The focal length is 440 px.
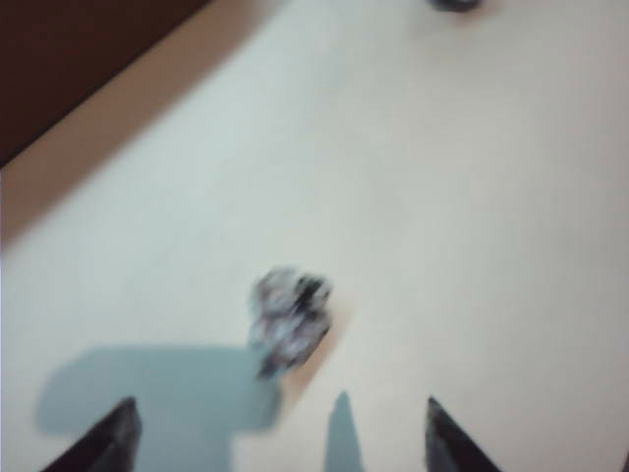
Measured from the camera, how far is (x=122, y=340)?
0.560ft

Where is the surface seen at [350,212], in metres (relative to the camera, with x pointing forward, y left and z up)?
(0.199, -0.012, 0.011)

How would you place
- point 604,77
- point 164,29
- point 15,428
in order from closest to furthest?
point 15,428
point 164,29
point 604,77

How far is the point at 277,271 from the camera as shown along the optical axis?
0.600 ft

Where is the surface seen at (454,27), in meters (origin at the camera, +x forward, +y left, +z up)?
(0.243, -0.071, 0.114)

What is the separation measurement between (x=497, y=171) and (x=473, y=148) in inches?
0.63

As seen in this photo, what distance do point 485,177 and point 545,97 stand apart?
6.2 centimetres

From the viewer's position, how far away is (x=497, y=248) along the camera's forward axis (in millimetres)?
200

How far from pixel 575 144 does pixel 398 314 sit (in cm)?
12.9

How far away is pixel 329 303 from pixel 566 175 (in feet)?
0.43

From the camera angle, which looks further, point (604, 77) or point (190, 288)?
point (604, 77)

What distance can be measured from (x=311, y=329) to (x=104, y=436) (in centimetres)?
9.0

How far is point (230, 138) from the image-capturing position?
8.09 inches

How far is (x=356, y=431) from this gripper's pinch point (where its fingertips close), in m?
0.08

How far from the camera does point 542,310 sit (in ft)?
0.63

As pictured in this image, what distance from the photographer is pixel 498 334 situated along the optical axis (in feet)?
0.61

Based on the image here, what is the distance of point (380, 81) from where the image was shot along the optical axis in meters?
0.23

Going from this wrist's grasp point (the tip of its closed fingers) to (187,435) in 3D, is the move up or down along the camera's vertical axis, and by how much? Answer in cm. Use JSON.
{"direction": "down", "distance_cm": 3.4}

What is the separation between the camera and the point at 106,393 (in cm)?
16.4

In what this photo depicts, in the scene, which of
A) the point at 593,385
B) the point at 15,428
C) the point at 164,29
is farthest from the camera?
the point at 164,29

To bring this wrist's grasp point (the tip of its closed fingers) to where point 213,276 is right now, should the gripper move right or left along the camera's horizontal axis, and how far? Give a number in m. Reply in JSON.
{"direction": "left", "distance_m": 0.035}

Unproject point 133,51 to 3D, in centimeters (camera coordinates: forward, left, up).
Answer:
(20.7, 8.8, 8.6)

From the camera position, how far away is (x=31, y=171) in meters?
0.19

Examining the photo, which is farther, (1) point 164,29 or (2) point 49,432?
(1) point 164,29

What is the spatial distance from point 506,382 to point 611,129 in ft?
0.47

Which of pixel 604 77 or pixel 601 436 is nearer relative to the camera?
pixel 601 436

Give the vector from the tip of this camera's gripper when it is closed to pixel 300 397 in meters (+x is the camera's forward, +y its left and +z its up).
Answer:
(0.075, -0.001, -0.023)
